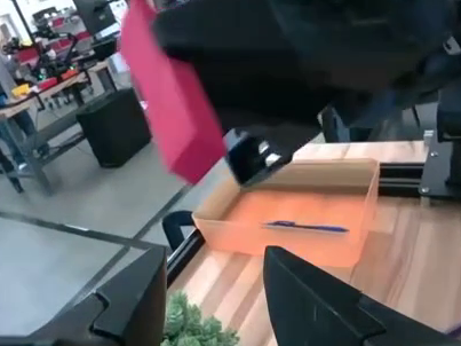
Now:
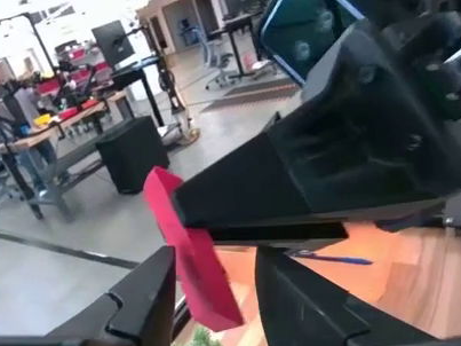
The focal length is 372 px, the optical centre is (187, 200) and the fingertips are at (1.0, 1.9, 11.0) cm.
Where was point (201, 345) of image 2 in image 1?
[178, 308]
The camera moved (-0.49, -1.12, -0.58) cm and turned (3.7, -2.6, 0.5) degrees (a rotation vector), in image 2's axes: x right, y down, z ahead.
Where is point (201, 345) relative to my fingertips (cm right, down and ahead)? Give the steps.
In image 1: (178, 308)
Lens distortion: small
Without the rotation = (178, 308) rotated by (-3.7, 2.6, -0.5) degrees = (196, 335)
Shift in y = 335 - 345 = -10 px
Pixels from centre = 335 - 200 = 135 px
Depth = (focal length * move down - pixels from centre * move ahead) / shift = (372 * (-1.12) - 135 * (-0.58)) / (-10) = (-416.64 - (-78.3)) / (-10) = -338.34 / (-10) = 33.8 cm
Right of the camera = (x - centre x) * depth / focal length = (201 - 187) * 33.8 / 372 = 1.3 cm
Down from the camera = (y - centre y) * depth / focal length = (345 - 200) * 33.8 / 372 = 13.2 cm
Offset = (right, down, depth) - fingertips = (1.3, 13.2, 33.8) - (1.0, 1.9, 11.0) = (0.3, 11.3, 22.8) cm
Would closing now pinch that exact spot? no
